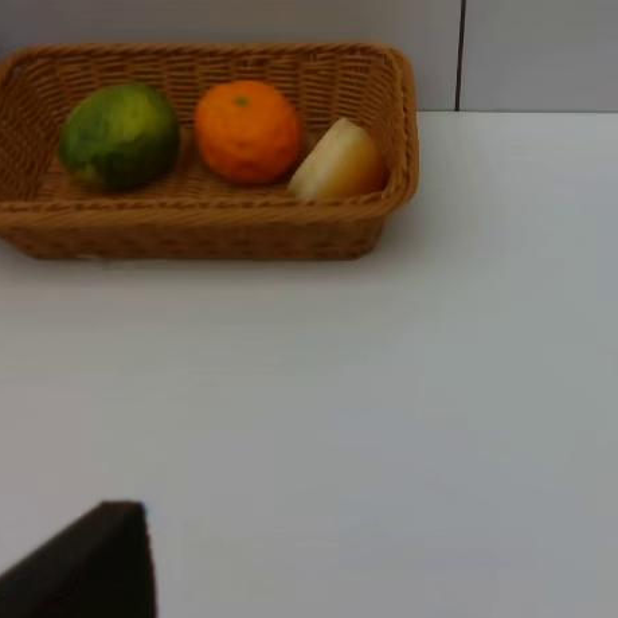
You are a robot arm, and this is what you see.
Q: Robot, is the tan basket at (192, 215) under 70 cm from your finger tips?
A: yes
